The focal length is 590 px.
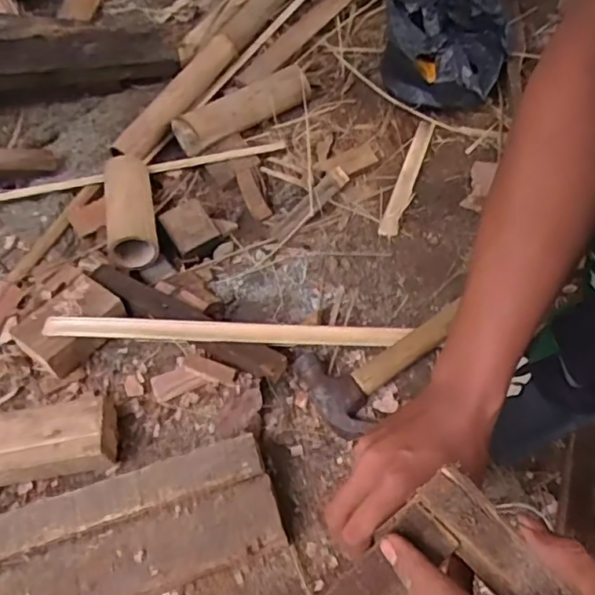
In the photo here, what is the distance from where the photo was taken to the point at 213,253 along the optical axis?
73.4cm

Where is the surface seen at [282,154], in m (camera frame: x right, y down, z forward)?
(-0.017, -0.189, 0.796)

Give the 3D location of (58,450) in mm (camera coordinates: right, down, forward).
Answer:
(-217, 141, 562)

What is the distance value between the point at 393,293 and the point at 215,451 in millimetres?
280

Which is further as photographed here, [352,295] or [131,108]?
[131,108]

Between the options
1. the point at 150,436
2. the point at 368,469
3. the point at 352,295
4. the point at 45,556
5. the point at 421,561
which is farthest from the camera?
the point at 352,295

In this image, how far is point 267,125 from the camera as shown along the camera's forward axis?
0.832 meters

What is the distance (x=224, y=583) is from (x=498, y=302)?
0.356 metres

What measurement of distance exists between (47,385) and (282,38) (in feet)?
1.974

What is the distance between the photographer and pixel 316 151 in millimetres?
799

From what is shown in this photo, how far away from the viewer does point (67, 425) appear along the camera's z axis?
1.878 ft

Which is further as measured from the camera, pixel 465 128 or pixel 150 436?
pixel 465 128

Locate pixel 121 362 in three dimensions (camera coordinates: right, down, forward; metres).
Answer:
(-0.188, 0.071, 0.659)

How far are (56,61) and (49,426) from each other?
0.466 m

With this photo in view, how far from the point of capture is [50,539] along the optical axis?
515 millimetres

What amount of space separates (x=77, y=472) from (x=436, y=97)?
627 mm

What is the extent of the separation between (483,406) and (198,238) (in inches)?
17.08

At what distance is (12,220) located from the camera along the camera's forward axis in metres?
0.760

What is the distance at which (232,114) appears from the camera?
788 mm

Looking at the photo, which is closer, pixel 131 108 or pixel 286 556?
pixel 286 556

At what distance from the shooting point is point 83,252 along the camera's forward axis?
733mm

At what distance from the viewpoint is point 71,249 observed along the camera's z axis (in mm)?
742

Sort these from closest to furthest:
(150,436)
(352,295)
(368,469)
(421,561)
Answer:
1. (421,561)
2. (368,469)
3. (150,436)
4. (352,295)
